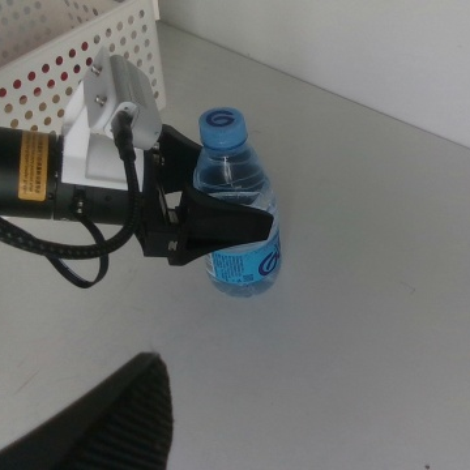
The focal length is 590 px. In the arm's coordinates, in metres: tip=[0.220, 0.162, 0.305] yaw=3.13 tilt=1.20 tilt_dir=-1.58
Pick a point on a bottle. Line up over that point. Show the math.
Bottle: at (246, 265)
Going straight down, the gripper lands: below the picture
Offset right in the picture ≈ -0.069 m
Offset up in the picture ≈ 0.280 m
Picture right, in the arm's axes = (cos(yaw), sin(yaw)) = (cos(3.13), sin(3.13)) = (-1.000, 0.012)
Picture up, in the arm's axes = (-sin(yaw), cos(yaw)) = (-0.012, -1.000)
Move = offset right × picture right + offset up × picture up = -0.069 × (-1.000, 0.012) + 0.280 × (-0.012, -1.000) = (0.066, -0.281) m
Target = tip + move = (0.220, 0.162) + (0.066, -0.281) = (0.286, -0.119) m
Distance to move = √(0.066² + (-0.281)²) = 0.289 m
Already lined up (within 0.02 m)? 0.289 ≥ 0.02, so no
